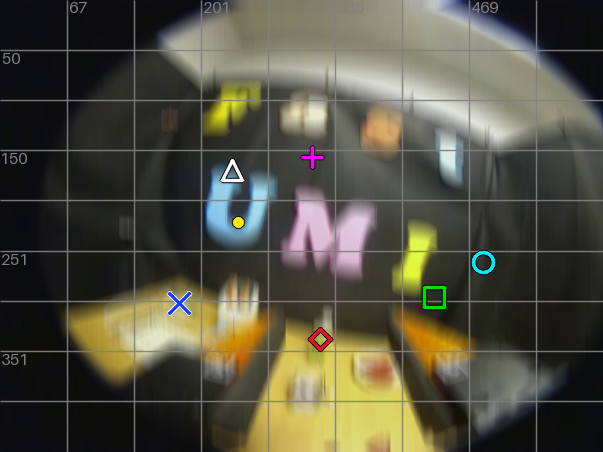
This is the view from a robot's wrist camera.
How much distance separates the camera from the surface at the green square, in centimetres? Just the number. 77.4
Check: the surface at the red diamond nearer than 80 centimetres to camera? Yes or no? Yes.
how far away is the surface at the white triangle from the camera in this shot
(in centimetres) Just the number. 89.4
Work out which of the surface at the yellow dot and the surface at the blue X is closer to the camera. surface at the blue X
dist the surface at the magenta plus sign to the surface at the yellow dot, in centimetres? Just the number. 45.3
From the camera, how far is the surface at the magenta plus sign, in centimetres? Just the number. 85.9
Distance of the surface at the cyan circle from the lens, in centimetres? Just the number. 71.4
